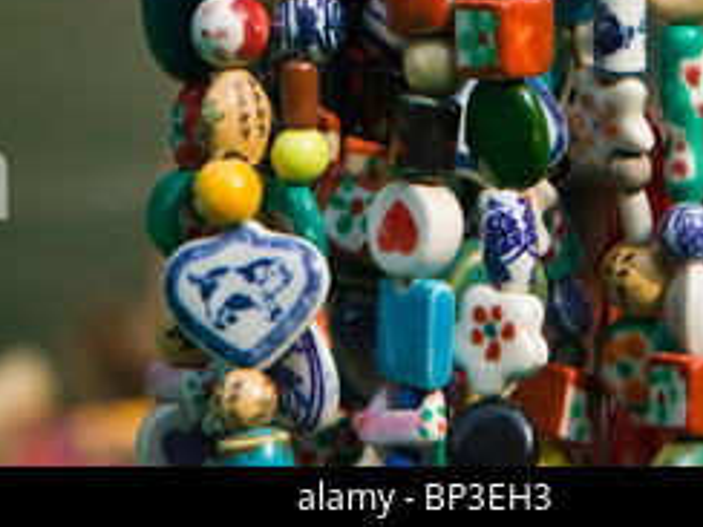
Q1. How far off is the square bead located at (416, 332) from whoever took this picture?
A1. 446 mm

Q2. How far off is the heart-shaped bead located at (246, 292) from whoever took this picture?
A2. 456 mm

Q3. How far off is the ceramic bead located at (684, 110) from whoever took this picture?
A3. 476 mm

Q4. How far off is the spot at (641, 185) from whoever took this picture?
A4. 477 mm

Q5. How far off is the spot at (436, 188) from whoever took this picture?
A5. 449 mm

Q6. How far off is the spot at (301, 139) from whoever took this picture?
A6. 461 mm

